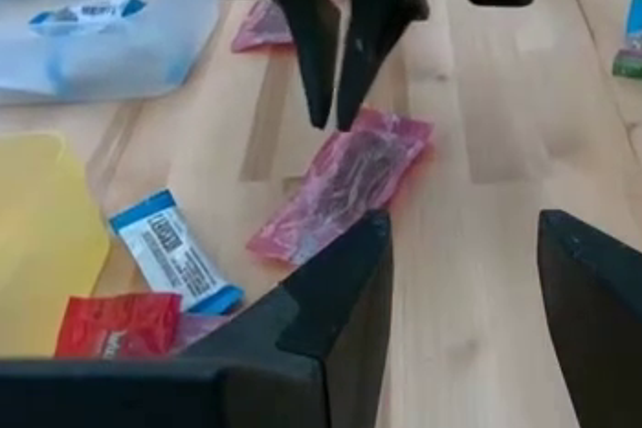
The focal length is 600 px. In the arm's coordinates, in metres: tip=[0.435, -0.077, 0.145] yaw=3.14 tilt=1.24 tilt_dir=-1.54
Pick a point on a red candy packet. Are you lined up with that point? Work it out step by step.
Red candy packet: pixel (364, 158)
Spot straight below the gripper: below the image
Offset right in the image ~ -0.051 m
Offset up in the image ~ 0.176 m
Image right, in the arm's axes = (cos(yaw), sin(yaw)) = (cos(3.14), sin(3.14)) = (-1.000, 0.002)
Image up, in the arm's axes = (-sin(yaw), cos(yaw)) = (-0.002, -1.000)
Move = offset right * image right + offset up * image up = -0.051 * (-1.000, 0.002) + 0.176 * (-0.002, -1.000) = (0.051, -0.176) m
New position = tip + move = (0.435, -0.077) + (0.051, -0.176) = (0.486, -0.253) m
Distance to move = sqrt(0.051**2 + (-0.176)**2) = 0.183 m
Lined up (within 0.02 m)? 0.183 >= 0.02, so no
